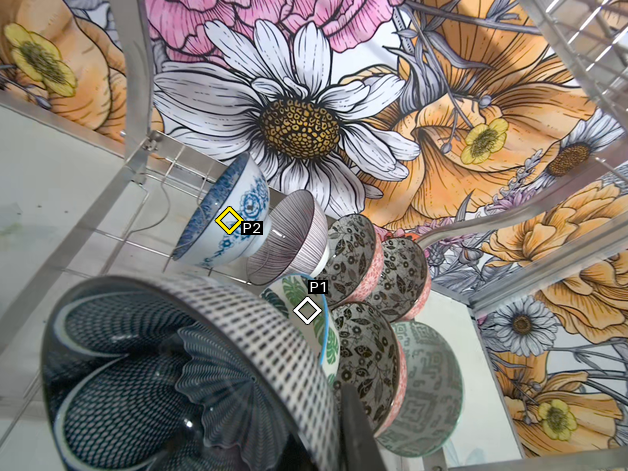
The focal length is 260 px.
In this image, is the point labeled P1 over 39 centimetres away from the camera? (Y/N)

N

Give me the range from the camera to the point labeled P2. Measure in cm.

approx. 22.0 centimetres

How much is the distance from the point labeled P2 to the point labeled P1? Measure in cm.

approx. 10.5 centimetres

